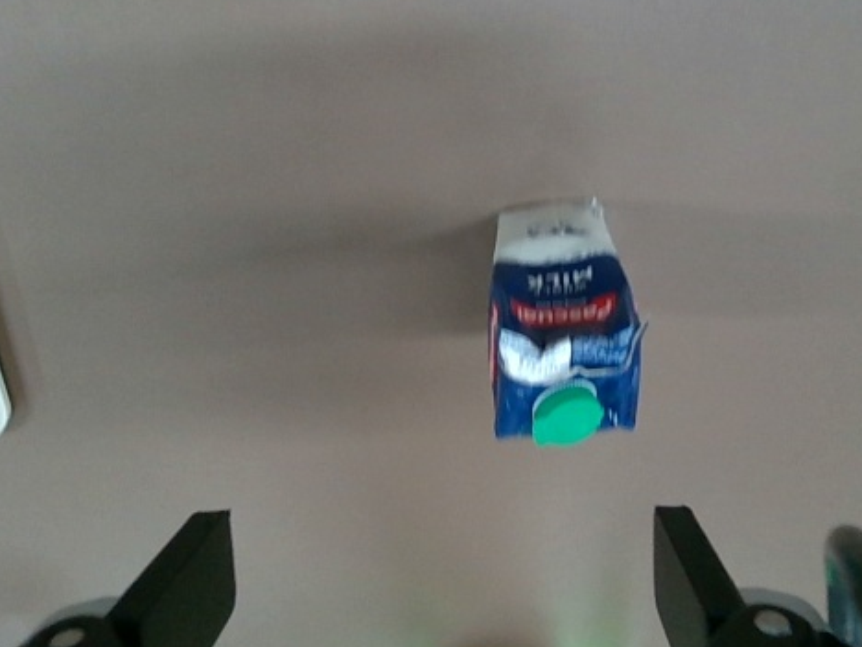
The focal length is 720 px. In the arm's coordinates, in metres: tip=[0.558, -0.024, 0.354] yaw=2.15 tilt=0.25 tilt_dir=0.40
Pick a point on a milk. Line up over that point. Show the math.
Milk: at (564, 349)
Spot straight below the gripper: (492, 165)
Offset right in the picture ~ 0.038 m
Offset up in the picture ~ -0.038 m
Picture right, in the arm's axes = (cos(yaw), sin(yaw)) = (cos(2.15), sin(2.15)) = (-0.547, 0.837)
Picture up, in the arm's axes = (-sin(yaw), cos(yaw)) = (-0.837, -0.547)
Move = offset right * picture right + offset up * picture up = 0.038 * (-0.547, 0.837) + (-0.038) * (-0.837, -0.547) = (0.011, 0.053) m
Goal = tip + move = (0.558, -0.024) + (0.011, 0.053) = (0.569, 0.029) m
Length of the move = sqrt(0.011**2 + 0.053**2) = 0.054 m
Lined up before the move (within 0.02 m)? 0.054 >= 0.02, so no
